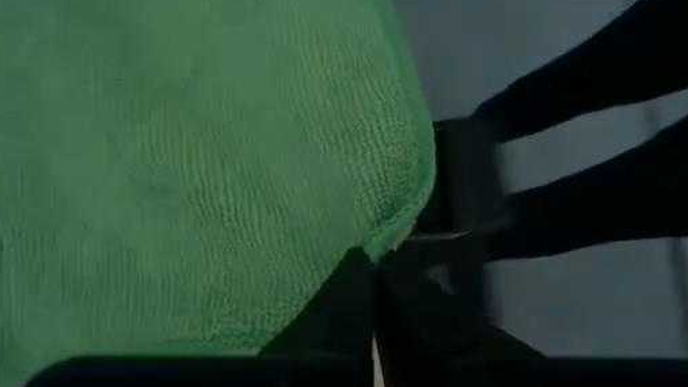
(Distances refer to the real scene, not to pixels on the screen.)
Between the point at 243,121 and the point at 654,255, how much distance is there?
190.1 centimetres

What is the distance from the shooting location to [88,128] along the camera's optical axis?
0.14 m

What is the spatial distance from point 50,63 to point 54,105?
0.01 metres

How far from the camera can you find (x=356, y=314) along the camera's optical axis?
0.07 meters

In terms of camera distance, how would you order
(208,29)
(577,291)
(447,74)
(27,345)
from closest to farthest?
(27,345), (208,29), (447,74), (577,291)

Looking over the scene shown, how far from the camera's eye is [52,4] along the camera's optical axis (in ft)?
0.49

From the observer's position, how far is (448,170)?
0.541 ft

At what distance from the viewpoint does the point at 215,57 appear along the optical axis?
0.15 metres

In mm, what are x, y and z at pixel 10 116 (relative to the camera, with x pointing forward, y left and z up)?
(140, 109, 25)

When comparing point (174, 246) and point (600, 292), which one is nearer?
point (174, 246)

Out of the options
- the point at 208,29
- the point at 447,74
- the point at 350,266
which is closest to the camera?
the point at 350,266

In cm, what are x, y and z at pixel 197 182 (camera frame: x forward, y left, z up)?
(14.5, 4.9, 0.4)

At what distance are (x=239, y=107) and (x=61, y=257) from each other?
74 mm

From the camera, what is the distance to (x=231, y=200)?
0.15 meters

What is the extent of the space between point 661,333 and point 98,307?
1993 mm

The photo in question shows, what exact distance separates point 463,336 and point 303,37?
12.2 cm

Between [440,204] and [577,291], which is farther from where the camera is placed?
[577,291]

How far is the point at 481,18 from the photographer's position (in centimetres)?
133.7

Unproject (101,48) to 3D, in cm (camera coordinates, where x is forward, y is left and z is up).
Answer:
(14.8, 8.4, 5.0)

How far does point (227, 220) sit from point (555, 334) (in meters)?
1.48

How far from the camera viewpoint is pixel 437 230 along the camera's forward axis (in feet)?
0.57

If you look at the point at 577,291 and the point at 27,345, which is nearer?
the point at 27,345

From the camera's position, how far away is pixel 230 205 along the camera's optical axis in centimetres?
14.6
